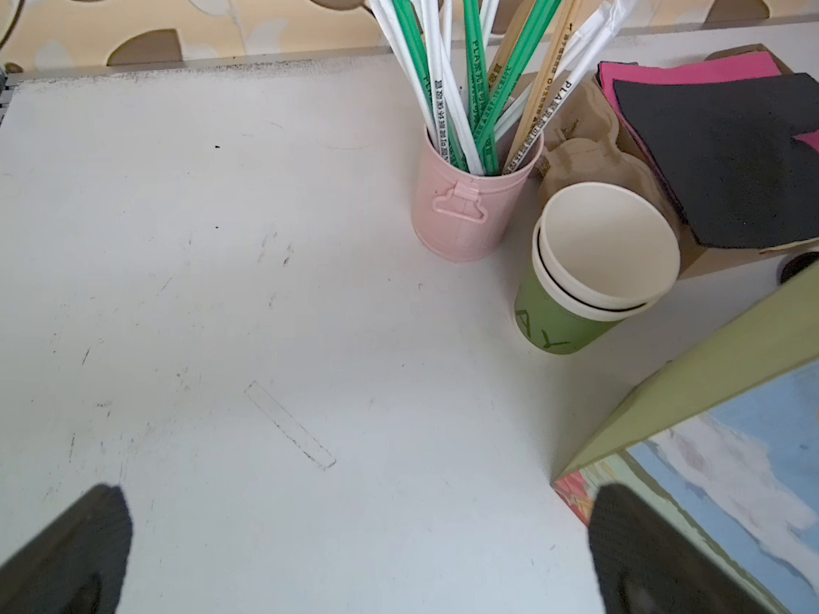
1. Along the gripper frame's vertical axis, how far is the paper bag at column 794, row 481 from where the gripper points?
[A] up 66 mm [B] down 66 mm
B
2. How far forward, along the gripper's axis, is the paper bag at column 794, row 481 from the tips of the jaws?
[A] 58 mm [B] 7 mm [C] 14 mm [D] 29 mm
A
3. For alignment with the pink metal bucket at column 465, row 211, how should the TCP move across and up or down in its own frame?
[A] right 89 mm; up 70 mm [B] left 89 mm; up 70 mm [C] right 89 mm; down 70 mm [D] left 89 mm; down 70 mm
C
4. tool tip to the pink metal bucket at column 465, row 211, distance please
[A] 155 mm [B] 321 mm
B
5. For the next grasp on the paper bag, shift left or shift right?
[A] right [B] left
A
